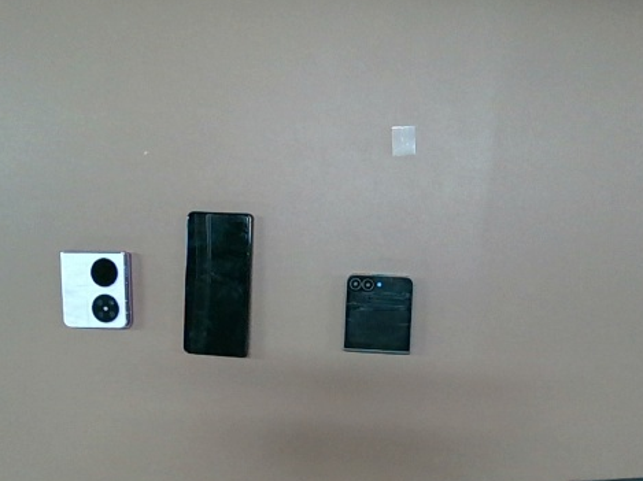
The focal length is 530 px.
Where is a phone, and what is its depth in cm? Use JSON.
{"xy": [217, 237], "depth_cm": 57.3}
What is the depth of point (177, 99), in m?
0.567
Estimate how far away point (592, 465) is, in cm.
57.3
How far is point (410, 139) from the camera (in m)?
0.551
